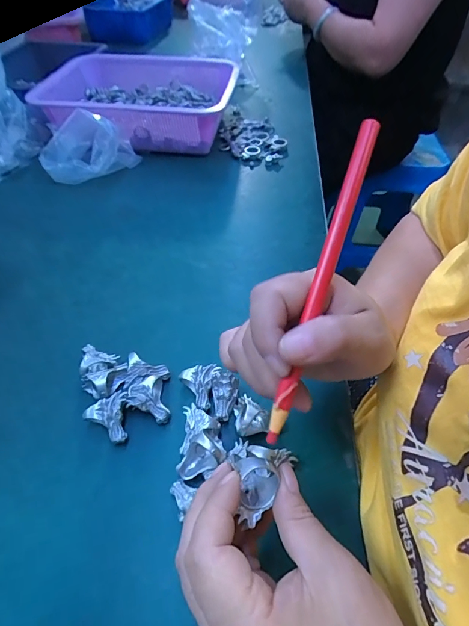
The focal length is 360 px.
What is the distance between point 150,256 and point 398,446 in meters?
0.341

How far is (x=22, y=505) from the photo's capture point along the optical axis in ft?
0.864

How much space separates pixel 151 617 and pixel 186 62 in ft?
2.312

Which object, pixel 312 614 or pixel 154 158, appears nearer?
pixel 312 614

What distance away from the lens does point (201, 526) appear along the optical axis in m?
0.158

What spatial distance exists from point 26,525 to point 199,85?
0.614 m

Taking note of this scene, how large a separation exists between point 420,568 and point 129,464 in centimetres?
20.0

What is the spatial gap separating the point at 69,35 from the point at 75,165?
39.9 centimetres

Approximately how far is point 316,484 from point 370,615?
0.405ft

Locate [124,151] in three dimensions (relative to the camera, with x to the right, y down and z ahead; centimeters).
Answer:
(-16.9, -24.7, 55.5)

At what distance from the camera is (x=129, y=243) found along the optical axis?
1.494 feet

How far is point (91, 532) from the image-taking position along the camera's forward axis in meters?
0.251

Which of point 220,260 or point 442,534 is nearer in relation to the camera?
point 442,534

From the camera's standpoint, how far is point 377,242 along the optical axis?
141.8cm

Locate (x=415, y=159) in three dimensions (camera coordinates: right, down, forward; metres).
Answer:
(0.480, -0.405, 0.957)

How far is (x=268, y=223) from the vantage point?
1.536 ft

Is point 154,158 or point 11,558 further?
point 154,158

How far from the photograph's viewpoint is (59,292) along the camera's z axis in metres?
0.398

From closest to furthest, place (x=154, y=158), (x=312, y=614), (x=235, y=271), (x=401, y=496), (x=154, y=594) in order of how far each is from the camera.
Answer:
(x=312, y=614)
(x=401, y=496)
(x=154, y=594)
(x=235, y=271)
(x=154, y=158)

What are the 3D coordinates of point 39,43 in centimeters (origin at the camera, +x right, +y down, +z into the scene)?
(-40.8, -56.4, 75.8)

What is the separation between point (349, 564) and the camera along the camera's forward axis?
6.23 inches

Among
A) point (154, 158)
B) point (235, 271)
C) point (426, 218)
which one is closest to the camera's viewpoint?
point (426, 218)

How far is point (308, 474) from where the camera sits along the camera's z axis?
270mm
